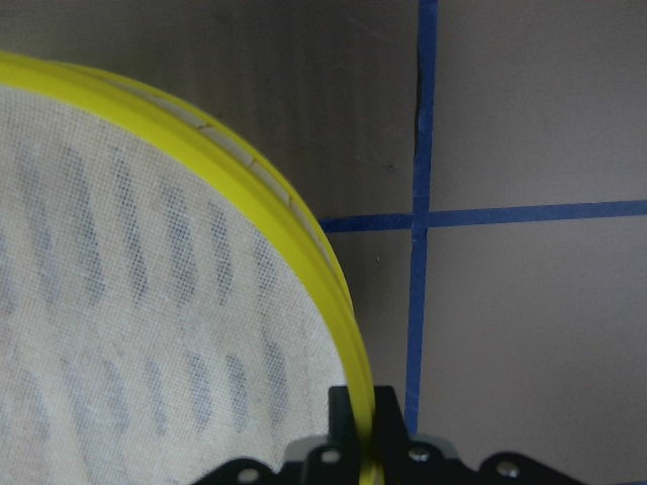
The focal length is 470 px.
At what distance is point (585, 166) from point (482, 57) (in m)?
0.093

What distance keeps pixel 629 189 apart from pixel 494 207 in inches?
3.33

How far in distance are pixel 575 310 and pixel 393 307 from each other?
0.407 ft

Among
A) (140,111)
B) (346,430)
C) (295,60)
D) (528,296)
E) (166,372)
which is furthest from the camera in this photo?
(528,296)

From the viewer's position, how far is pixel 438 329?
30.9 cm

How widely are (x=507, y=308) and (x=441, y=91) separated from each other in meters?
0.148

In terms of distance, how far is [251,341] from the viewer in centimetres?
15.6

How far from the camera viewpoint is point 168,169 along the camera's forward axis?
134 mm

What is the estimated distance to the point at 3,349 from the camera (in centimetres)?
16.3

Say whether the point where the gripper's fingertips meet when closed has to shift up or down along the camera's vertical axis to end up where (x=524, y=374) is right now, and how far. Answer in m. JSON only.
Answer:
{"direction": "down", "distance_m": 0.035}

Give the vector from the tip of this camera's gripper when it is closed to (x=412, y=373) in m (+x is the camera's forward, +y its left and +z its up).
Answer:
(0.160, -0.046, -0.032)

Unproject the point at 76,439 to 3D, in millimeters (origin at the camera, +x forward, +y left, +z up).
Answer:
(175, 96, -75)

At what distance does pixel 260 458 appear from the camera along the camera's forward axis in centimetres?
17.0

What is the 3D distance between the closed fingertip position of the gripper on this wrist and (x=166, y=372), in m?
0.069

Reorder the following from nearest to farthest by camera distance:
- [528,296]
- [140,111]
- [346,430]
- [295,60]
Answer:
[140,111], [346,430], [295,60], [528,296]

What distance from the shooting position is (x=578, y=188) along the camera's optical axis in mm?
283

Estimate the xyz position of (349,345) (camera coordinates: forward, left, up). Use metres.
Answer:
(0.127, -0.005, -0.029)

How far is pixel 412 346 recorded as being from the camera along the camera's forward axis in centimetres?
31.2

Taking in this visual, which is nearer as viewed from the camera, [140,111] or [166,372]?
[140,111]

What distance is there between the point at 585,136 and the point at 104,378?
10.87 inches

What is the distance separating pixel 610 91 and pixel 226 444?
0.271 m

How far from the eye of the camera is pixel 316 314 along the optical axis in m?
0.149

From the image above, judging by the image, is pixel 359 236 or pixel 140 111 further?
pixel 359 236

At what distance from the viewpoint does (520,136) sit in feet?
0.885

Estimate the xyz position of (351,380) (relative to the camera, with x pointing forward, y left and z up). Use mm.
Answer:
(129, -6, -39)

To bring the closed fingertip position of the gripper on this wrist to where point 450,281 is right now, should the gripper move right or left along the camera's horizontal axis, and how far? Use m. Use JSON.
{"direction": "right", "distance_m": 0.066}

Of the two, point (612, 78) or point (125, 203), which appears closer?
point (125, 203)
